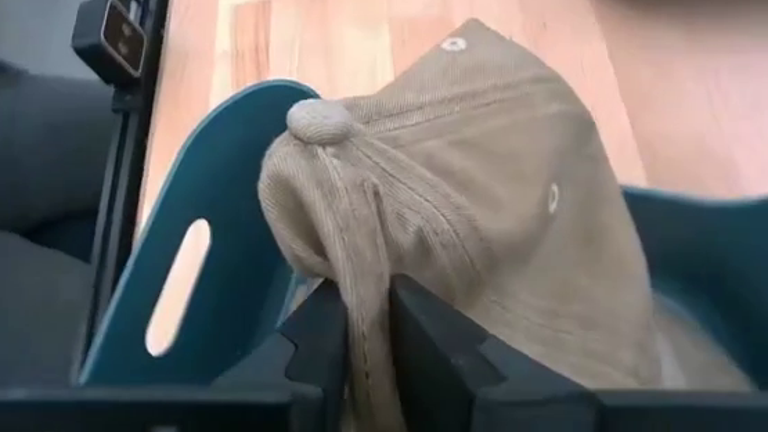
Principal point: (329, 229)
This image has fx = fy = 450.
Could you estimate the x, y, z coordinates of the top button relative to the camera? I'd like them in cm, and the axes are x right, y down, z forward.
(-0.2, -2.3, 10.0)
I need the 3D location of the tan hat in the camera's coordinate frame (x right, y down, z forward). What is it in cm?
(3.9, -1.7, 11.4)
